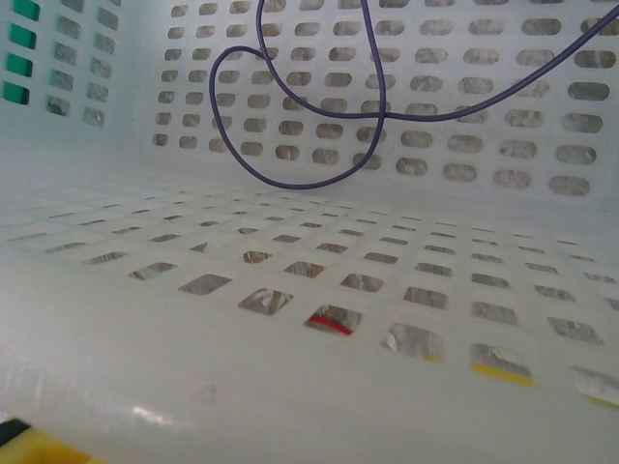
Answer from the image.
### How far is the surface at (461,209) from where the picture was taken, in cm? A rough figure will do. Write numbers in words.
Seventeen centimetres

